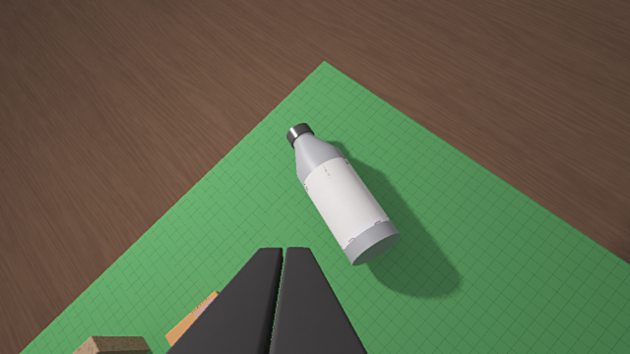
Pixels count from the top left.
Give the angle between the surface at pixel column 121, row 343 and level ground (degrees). 90
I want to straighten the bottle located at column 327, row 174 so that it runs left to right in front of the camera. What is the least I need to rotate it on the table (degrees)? 60
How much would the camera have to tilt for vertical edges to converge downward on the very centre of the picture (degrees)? 26
